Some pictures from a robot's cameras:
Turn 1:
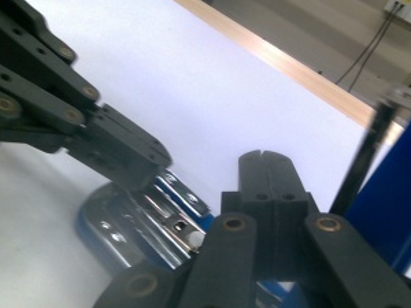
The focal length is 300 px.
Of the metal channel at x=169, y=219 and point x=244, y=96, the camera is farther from point x=244, y=96.
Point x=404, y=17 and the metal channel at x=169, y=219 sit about 1.32 meters from each other.
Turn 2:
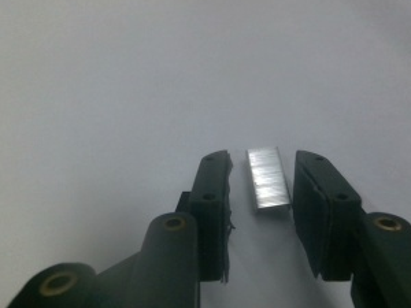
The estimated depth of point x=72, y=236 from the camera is 0.11 meters.
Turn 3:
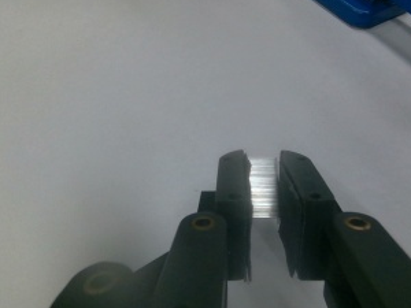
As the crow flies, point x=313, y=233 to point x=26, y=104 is 0.17 meters.
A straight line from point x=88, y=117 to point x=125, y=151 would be 0.03 meters long.
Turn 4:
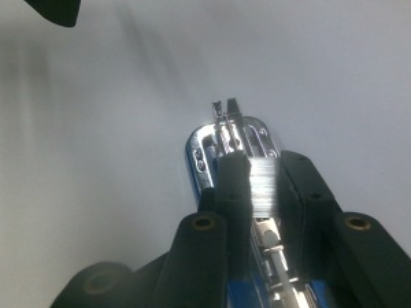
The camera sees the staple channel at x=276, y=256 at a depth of 0.13 meters.
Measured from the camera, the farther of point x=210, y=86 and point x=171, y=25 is point x=171, y=25.
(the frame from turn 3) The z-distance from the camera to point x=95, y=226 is 0.13 meters.
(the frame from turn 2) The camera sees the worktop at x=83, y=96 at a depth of 0.15 meters.
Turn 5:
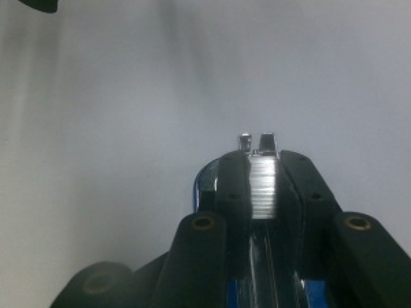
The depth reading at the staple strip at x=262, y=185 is 0.09 meters.
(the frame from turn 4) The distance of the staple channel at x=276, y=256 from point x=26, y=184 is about 0.17 meters.
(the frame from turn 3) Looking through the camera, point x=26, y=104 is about 0.17 meters away.
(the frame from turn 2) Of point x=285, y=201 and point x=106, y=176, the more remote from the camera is point x=106, y=176.
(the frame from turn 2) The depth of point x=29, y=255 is 0.11 meters.
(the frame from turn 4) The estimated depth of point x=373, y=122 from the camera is 0.21 meters.
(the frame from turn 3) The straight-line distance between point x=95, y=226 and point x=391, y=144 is 0.14 meters.
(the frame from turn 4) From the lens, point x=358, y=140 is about 0.20 meters away.
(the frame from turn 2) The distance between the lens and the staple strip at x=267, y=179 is 0.10 meters.
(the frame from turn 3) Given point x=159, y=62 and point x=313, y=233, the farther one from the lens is point x=159, y=62.
